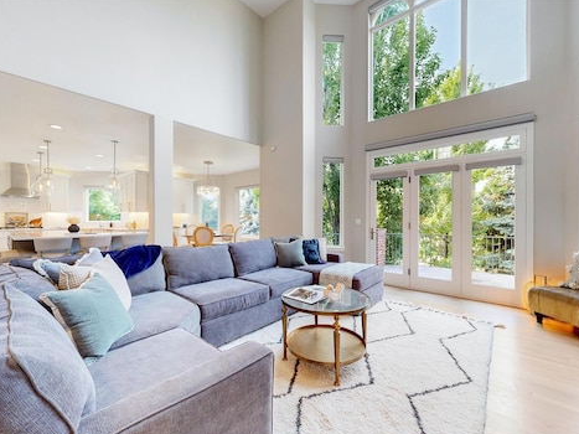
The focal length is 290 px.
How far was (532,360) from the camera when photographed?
7.85ft

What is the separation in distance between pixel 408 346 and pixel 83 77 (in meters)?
4.44

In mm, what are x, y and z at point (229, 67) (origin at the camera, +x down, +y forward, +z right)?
(-2621, 5151, -1048)

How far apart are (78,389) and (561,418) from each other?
8.17 ft

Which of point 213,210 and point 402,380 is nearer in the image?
point 402,380

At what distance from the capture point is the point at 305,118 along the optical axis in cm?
515

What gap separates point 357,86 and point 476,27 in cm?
185

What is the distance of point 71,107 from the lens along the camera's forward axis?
370 cm

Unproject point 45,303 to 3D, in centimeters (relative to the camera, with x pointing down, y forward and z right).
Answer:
(42, 143, -120)

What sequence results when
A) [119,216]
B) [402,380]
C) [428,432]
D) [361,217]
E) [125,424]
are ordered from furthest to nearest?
[119,216], [361,217], [402,380], [428,432], [125,424]

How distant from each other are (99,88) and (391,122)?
419cm

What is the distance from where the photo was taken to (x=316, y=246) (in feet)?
14.0

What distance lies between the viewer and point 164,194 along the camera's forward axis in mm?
4118

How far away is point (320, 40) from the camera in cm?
540

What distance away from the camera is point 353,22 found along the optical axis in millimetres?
5400

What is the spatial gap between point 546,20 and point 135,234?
20.6ft

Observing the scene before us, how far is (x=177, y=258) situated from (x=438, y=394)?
239 centimetres

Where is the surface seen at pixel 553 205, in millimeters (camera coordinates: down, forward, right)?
(-140, 3550, 3195)

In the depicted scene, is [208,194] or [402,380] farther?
[208,194]

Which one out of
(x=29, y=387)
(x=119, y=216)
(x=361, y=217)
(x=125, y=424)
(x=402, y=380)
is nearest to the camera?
(x=29, y=387)

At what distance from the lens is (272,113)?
5.55 meters

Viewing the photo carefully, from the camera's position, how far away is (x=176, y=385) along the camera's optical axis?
102cm
